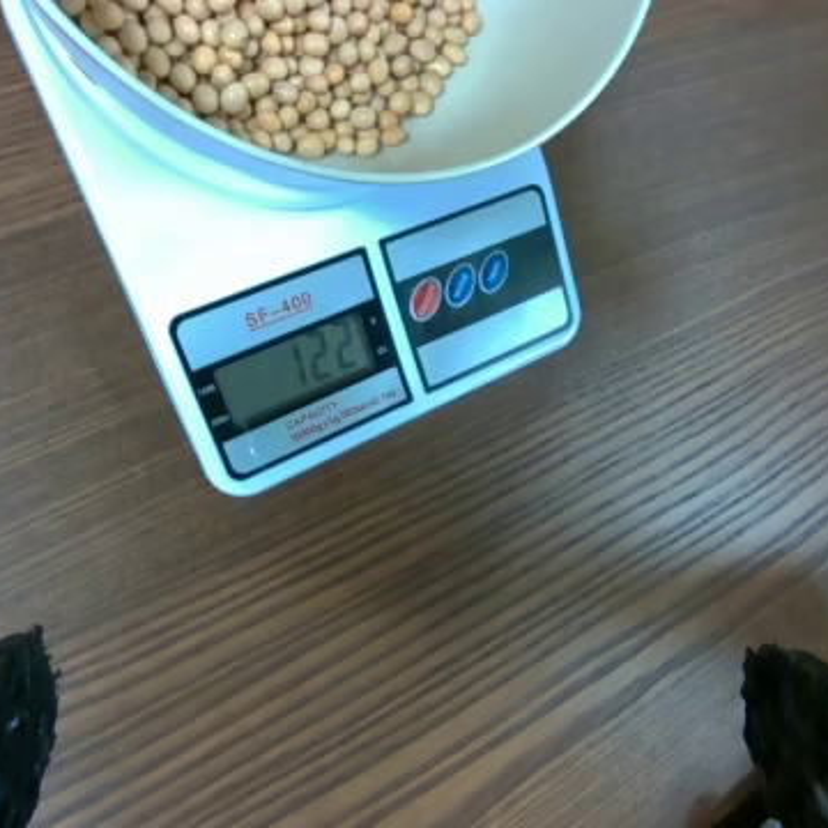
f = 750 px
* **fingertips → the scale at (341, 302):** 6.5 in.
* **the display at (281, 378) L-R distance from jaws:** 1.7 in left.
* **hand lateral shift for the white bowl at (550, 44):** 1.4 in right.
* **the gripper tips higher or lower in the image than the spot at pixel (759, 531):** Lower.
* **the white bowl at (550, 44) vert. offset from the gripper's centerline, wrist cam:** 2.9 in up.
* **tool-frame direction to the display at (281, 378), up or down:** Down.
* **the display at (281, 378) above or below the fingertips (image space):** Above.
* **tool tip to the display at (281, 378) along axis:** 5.9 in.
